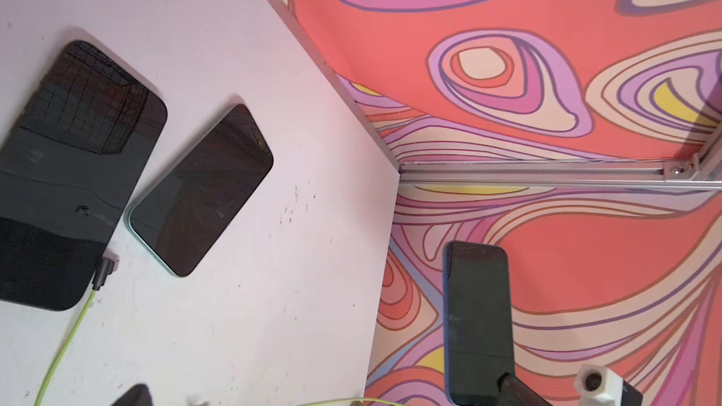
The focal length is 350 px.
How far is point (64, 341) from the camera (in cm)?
22.3
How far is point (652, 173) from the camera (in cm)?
52.7
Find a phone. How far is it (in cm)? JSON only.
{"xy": [181, 216], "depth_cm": 28.2}
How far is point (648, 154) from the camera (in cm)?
52.5
